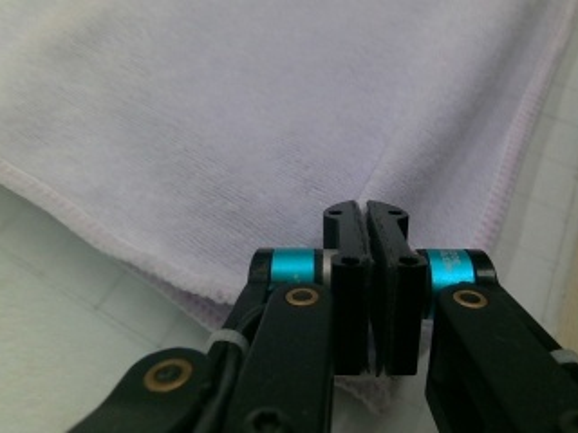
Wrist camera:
the point at 94,112 depth (from camera) = 14.2 centimetres
depth of the point at 362,244 = 8.5 centimetres
far object the point at 340,125 vs the point at 282,266 = the point at 340,125
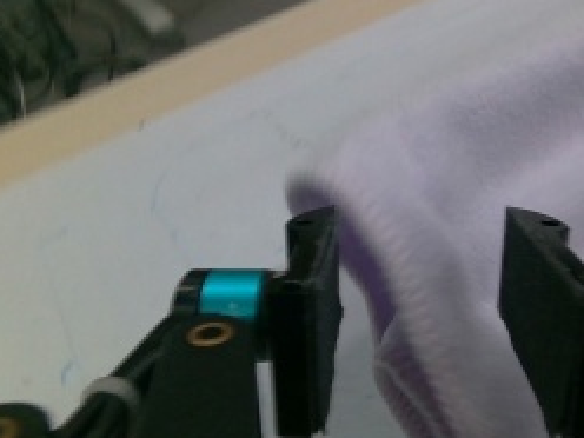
the point at 48,78 depth (from camera) = 139.2 centimetres
depth of the point at 392,78 = 27.4 centimetres
far object the point at 469,22 vs the point at 234,366 = the point at 469,22
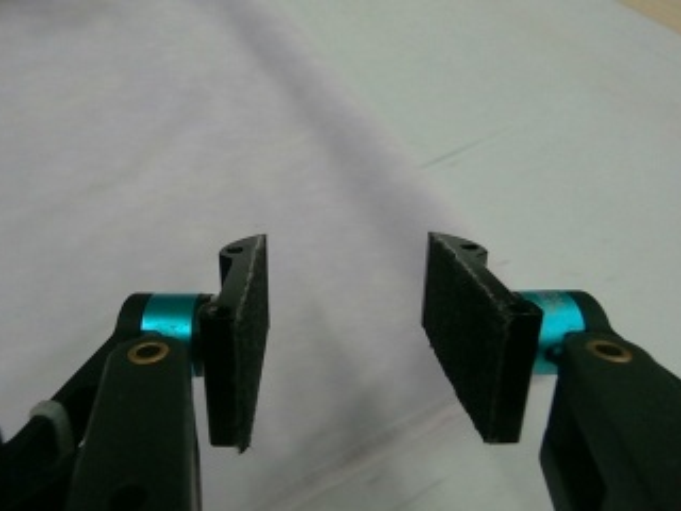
the point at 460,184 depth (from camera) = 20.7 centimetres
depth of the point at 188,45 = 26.4 centimetres
far object the point at 205,488 vs the point at 220,420 = the point at 205,488
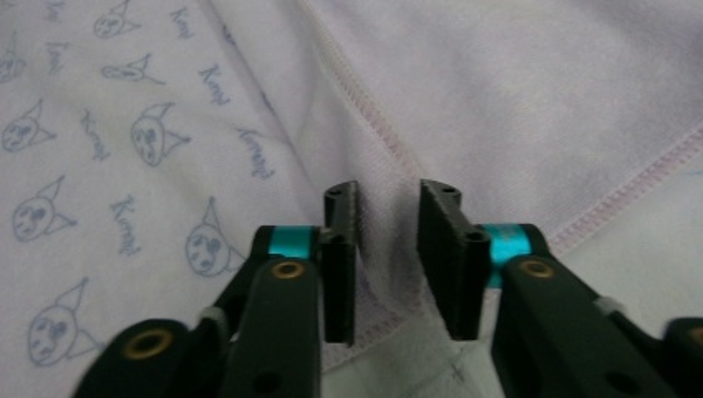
the point at 617,153 depth (from camera) = 11.0 centimetres
depth of the point at 20,95 = 17.8 centimetres
far object the point at 601,113 vs the point at 473,32 = the point at 473,32
